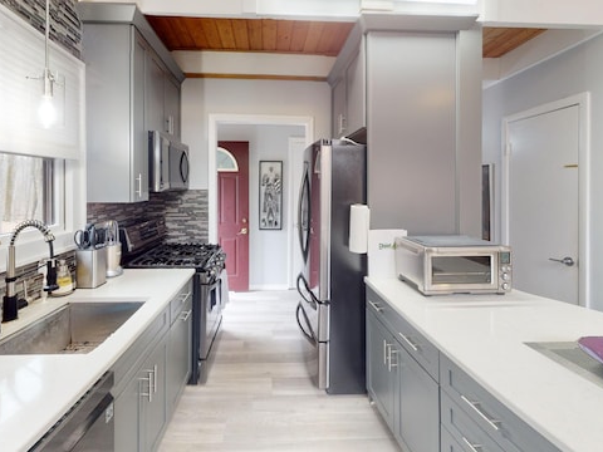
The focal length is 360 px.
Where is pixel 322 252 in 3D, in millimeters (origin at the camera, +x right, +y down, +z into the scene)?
(132, 180, 2430)

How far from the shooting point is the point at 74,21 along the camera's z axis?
2.10m

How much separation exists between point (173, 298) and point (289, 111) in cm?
230

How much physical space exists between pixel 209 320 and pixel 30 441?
198 centimetres

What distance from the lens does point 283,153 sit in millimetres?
5247

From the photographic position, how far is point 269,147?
5229 mm

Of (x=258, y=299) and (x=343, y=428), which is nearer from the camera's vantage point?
(x=343, y=428)

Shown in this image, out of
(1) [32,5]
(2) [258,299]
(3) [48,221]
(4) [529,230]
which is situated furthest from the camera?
(2) [258,299]

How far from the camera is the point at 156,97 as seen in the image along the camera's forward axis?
2.70 meters

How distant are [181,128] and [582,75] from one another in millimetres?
3277

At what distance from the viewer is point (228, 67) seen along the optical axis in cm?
334

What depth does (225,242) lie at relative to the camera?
5141 mm

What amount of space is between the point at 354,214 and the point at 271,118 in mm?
1711

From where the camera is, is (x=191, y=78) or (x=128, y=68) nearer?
(x=128, y=68)

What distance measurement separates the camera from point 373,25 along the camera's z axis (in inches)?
90.4

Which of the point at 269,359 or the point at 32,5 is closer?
the point at 32,5

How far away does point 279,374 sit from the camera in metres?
2.76

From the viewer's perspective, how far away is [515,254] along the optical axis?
132 inches

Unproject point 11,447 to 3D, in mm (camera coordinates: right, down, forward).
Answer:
(-608, 465, 715)

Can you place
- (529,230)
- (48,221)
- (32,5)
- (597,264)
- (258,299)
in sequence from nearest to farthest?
(32,5) < (48,221) < (597,264) < (529,230) < (258,299)

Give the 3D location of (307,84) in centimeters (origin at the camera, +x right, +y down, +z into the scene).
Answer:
(5, -140, 358)

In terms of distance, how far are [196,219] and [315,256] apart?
1511 mm

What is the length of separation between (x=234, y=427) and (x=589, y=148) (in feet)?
10.0
